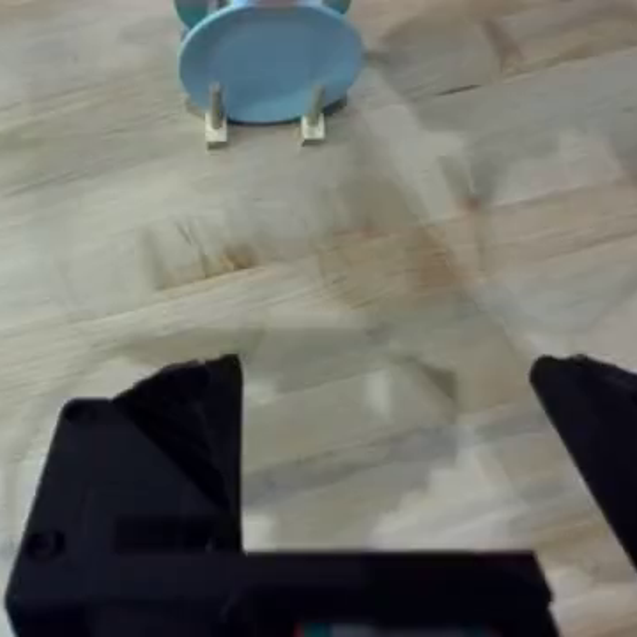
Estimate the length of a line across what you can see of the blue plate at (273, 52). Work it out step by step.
True size ~ 11.2 cm
Edge pixels: (179, 68), (361, 59)
Apparent size = sqrt((361 - 179)**2 + (68 - 59)**2) = 182 px
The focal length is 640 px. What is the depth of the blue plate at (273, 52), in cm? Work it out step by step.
Depth = focal length * true size / apparent size = 640 * 11.2 / 182 = 39.4 cm
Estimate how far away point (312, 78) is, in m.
0.414
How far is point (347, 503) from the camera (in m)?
0.443
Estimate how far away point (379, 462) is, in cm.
44.6
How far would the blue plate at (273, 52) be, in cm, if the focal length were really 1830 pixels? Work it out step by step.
Depth = focal length * true size / apparent size = 1830 * 11.2 / 182 = 112.6 cm
